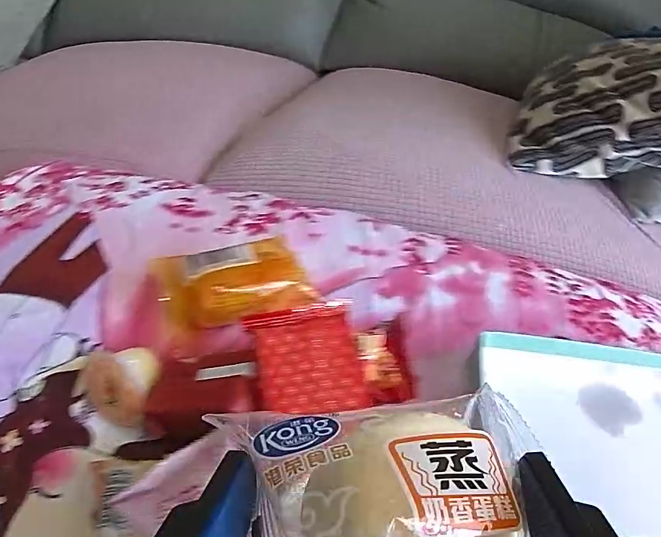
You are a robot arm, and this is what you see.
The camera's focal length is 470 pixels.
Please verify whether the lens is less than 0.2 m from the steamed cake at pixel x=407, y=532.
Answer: Yes.
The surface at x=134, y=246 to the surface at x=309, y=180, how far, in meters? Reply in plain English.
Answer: Best guess: 0.204 m.
